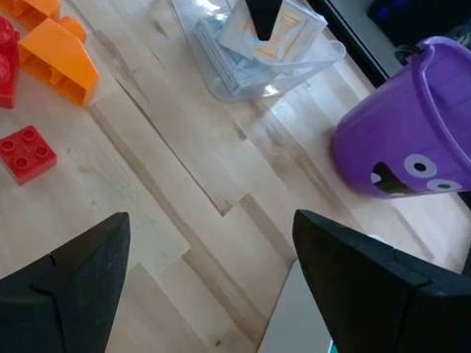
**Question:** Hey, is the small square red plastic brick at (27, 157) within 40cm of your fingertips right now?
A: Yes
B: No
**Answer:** A: Yes

